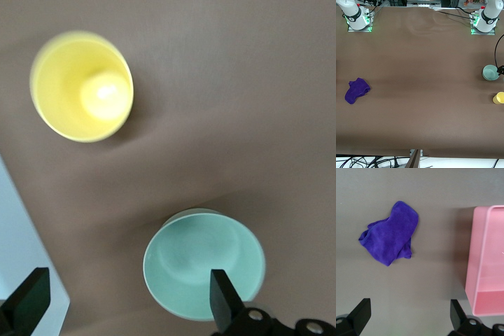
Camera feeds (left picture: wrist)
The off-center distance of the yellow cup at (82, 87) from the gripper centerline is 5.7 cm left.
The off-center distance of the pale green bowl at (202, 262) from the gripper centerline is 7.5 cm right.
Along where the gripper points, the separation between its tips and the pale green bowl at (202, 262) is 15.6 cm.
In the wrist camera frame, the gripper points at the yellow cup at (82, 87) by going up.
Ignoring sideways offset, the yellow cup at (82, 87) is ahead of the fingertips along the gripper's axis by 12.3 cm.
